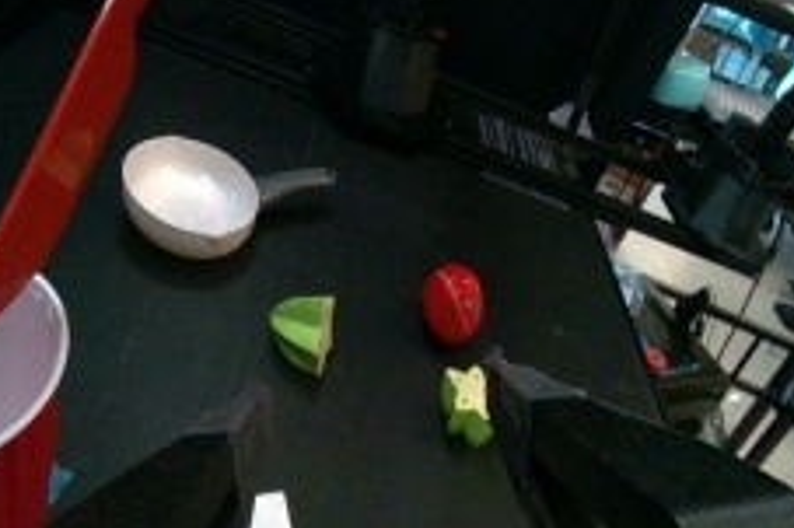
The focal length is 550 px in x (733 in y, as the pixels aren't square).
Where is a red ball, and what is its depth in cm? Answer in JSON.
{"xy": [449, 305], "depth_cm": 49.1}
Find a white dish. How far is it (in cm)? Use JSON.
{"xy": [190, 194], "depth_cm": 53.8}
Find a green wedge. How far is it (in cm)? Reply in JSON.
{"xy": [306, 333], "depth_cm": 43.0}
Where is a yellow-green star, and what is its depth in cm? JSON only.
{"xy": [466, 403], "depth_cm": 43.5}
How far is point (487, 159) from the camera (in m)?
0.771
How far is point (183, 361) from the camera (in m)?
0.415
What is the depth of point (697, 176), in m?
0.845
